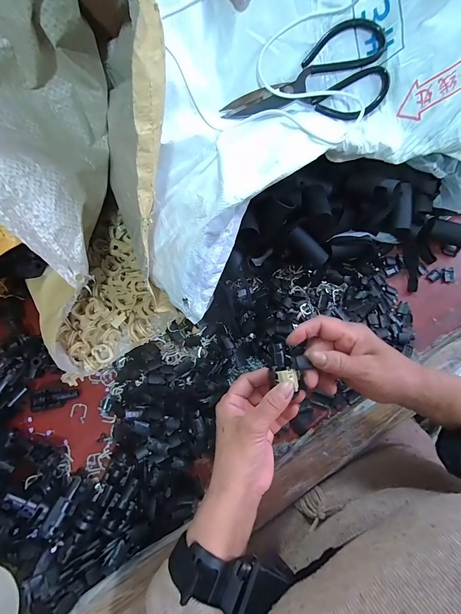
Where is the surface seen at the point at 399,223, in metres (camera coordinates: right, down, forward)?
(0.226, -0.111, 0.393)

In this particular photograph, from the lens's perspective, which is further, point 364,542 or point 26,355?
point 26,355

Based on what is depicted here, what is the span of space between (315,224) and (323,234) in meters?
0.02

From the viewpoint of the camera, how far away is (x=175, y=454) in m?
0.35

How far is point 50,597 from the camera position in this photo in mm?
294

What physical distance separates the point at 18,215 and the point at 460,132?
473 mm

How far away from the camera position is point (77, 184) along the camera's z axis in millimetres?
291

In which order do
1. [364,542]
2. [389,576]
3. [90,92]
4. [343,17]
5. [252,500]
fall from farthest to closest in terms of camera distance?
[343,17] > [90,92] > [252,500] > [364,542] > [389,576]

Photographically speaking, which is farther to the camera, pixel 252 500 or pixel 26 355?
pixel 26 355

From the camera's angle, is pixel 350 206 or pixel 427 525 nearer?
pixel 427 525

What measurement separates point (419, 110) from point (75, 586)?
0.65 meters

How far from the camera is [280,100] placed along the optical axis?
368 millimetres

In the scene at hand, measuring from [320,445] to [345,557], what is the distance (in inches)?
5.48

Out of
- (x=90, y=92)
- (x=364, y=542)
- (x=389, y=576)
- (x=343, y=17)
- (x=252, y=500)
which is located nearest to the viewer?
(x=389, y=576)

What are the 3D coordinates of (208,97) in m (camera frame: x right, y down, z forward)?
(-0.027, -0.256, 0.360)

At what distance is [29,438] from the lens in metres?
0.35

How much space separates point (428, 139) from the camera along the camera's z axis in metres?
0.36

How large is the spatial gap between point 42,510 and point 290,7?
616 mm

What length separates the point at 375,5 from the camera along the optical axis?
342mm

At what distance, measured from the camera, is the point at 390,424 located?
0.35m

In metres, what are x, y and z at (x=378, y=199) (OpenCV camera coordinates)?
(0.190, -0.138, 0.378)

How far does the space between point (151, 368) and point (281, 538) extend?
0.766 feet

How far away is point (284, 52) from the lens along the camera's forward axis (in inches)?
14.11
